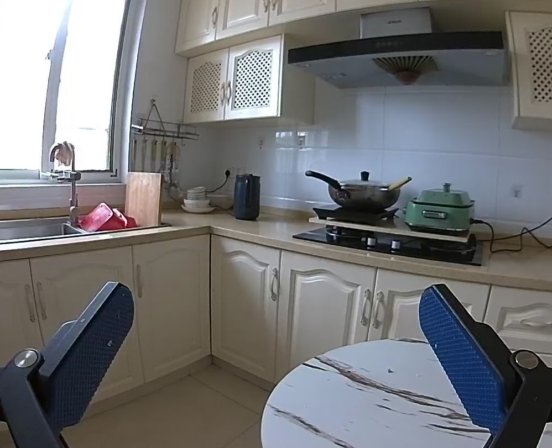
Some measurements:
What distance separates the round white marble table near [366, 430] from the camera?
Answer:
420 mm.
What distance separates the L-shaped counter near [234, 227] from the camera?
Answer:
1533 mm.
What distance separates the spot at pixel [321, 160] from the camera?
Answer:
1817 mm.
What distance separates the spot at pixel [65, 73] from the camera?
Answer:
1496 mm.
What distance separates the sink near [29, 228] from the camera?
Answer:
1170 mm.
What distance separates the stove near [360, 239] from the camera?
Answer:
1335 mm.
